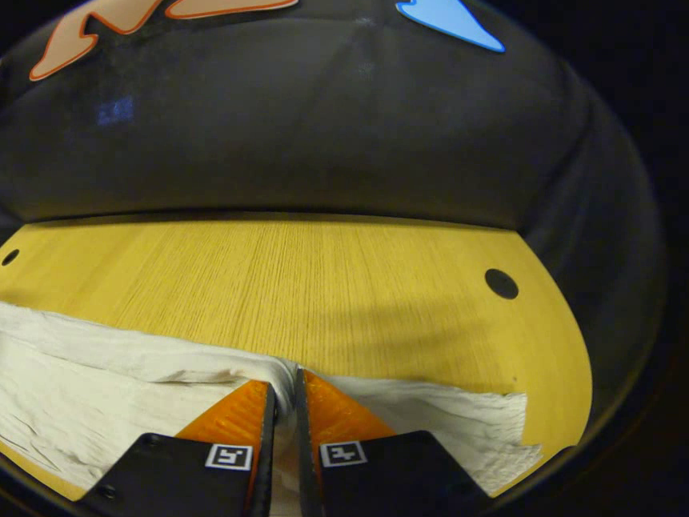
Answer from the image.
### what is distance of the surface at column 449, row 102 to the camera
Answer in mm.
~233 mm

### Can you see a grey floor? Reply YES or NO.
NO

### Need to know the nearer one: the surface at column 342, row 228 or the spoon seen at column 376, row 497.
I can't see the spoon here.

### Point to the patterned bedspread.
I can't find the patterned bedspread in this picture.

